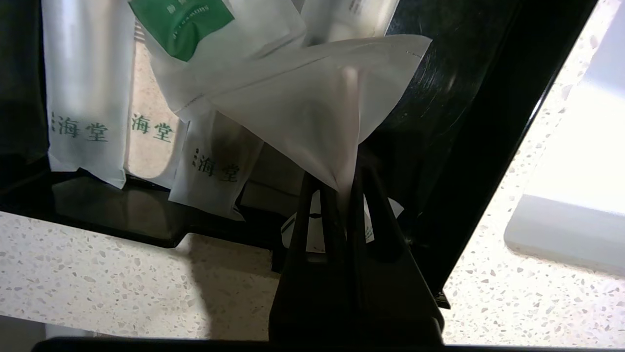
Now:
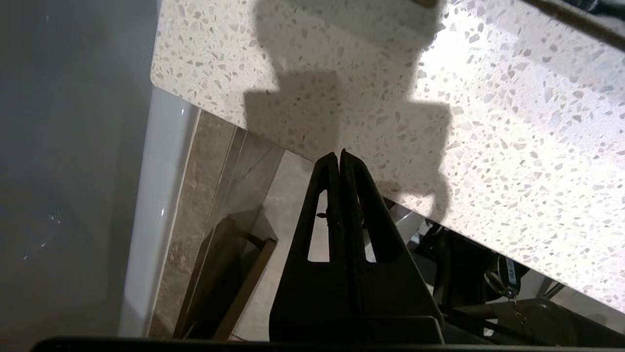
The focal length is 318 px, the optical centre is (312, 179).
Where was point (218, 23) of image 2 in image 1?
[25, 257]
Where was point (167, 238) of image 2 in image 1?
out of view
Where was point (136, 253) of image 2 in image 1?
out of view
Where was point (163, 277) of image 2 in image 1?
out of view
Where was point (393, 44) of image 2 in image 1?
[176, 251]
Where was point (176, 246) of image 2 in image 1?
out of view
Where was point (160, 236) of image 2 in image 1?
out of view
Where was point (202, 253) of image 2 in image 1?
out of view
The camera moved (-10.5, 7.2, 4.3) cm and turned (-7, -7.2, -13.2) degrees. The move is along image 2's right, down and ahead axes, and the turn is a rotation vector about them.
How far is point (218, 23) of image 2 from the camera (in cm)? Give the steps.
Same point in image 1: (25, 257)
Lens distortion: small
Without the rotation = (25, 257) rotated by (7, 7.2, 13.2) degrees = (88, 156)
Parallax in y = 156 - 23 = 133 px
Pixels from centre = 156 - 179 = -23 px
Depth = (focal length * move down - pixels from centre * move ahead) / parallax = (318 * 7.2 - (-23) * 4.3) / 133 = (2289.6 - (-98.9)) / 133 = 2388.5 / 133 = 18.0 cm
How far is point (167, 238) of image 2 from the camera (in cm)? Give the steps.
Same point in image 1: out of view, so can't triangulate
Estimated depth: about 64.1 cm
